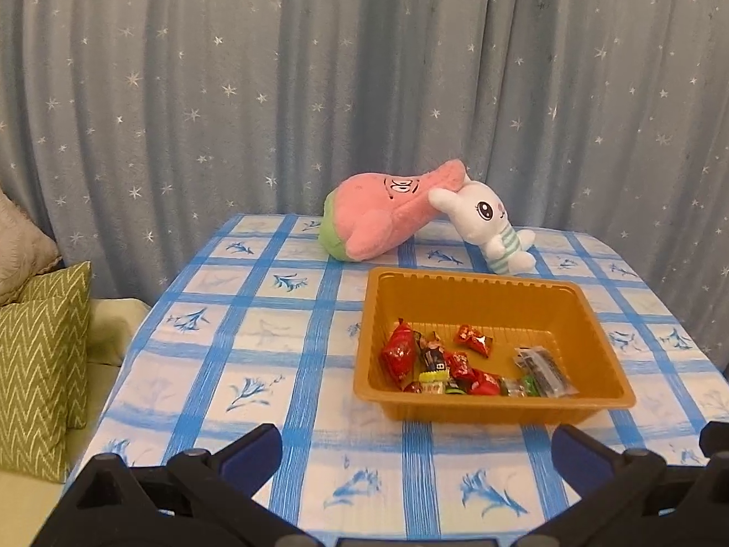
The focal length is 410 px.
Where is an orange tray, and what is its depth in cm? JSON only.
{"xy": [522, 313], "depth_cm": 52.2}
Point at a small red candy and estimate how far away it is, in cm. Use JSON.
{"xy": [467, 335], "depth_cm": 48.9}
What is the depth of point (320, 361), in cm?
46.0
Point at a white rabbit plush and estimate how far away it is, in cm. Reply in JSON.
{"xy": [473, 208], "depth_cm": 57.6}
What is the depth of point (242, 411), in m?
0.387
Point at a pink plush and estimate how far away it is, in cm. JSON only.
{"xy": [372, 213], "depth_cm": 58.0}
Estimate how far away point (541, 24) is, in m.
0.614
